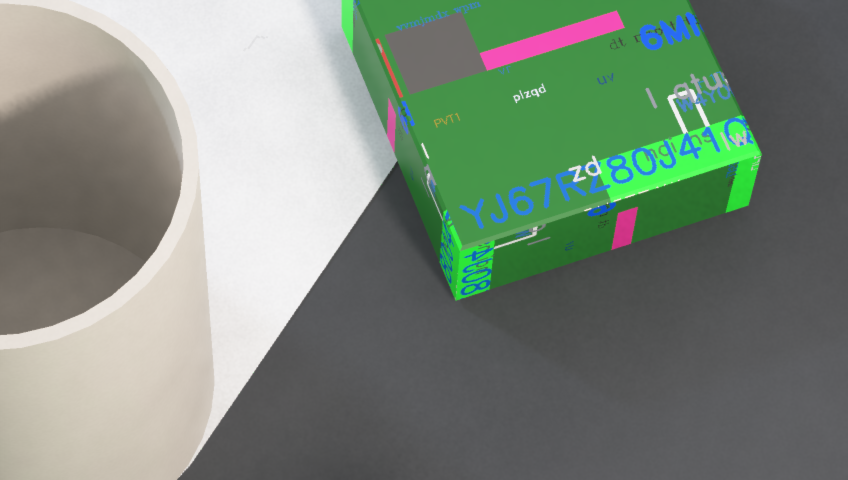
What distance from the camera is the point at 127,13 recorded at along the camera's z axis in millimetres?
765

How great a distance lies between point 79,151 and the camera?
2.290 feet

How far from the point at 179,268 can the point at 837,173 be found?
189 millimetres

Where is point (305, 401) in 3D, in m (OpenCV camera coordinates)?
(-0.027, 0.036, 0.722)

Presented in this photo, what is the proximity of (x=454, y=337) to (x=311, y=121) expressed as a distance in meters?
0.064

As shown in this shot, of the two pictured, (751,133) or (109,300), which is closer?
(109,300)

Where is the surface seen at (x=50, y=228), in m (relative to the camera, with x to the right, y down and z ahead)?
(-0.085, -0.003, 0.734)

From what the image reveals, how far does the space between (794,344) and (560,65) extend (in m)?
0.083

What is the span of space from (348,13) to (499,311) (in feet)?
0.260

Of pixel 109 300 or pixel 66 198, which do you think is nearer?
pixel 109 300

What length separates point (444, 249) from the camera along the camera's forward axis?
28.60 inches

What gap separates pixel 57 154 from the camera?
0.702 m

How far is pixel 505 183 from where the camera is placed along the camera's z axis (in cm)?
71.7

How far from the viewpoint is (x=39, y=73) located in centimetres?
67.0

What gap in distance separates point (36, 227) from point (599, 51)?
13.5 centimetres

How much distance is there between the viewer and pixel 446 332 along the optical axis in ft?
2.396

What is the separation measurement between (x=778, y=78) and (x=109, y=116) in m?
0.174

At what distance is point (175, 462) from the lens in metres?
0.703

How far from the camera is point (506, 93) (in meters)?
0.727

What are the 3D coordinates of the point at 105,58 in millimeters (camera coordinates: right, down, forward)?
(-65, -37, 654)
